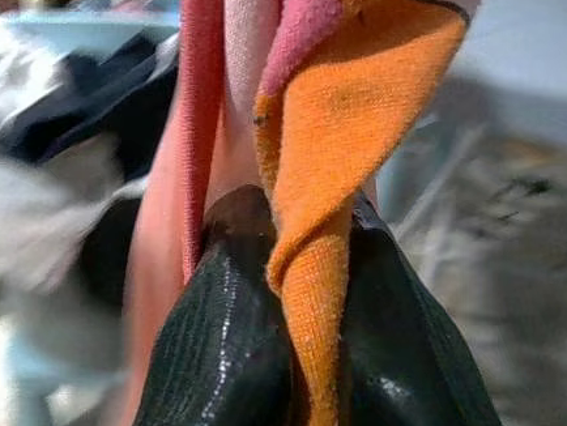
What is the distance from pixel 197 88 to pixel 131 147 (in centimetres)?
36.4

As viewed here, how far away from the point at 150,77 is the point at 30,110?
0.09 m

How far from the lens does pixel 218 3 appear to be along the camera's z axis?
0.232ft

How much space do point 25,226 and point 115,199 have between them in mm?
72

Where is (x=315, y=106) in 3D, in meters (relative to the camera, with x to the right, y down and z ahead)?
(0.004, -0.012, 0.060)

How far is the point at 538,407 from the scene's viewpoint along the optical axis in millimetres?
1009

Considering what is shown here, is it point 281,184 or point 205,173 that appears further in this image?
point 205,173

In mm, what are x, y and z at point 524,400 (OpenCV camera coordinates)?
(440, 341, 1016)

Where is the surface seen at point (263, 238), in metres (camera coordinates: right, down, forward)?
(-0.003, 0.003, 0.068)

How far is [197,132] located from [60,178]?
35.5 centimetres

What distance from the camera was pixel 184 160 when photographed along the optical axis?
86 millimetres

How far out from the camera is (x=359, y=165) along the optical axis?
0.192ft

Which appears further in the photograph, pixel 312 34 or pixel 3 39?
pixel 3 39

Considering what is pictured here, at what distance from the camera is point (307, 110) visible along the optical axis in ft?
0.20

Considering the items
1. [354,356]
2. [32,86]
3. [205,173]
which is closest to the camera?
[354,356]

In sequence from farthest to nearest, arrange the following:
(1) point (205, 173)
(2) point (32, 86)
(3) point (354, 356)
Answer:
(2) point (32, 86), (1) point (205, 173), (3) point (354, 356)

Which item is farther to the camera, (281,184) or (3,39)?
(3,39)

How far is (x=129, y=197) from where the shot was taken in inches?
16.86

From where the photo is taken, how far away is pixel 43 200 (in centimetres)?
39.6

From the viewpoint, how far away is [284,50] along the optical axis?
61 mm

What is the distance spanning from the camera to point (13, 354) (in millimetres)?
669

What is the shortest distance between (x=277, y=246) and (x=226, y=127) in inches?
1.07
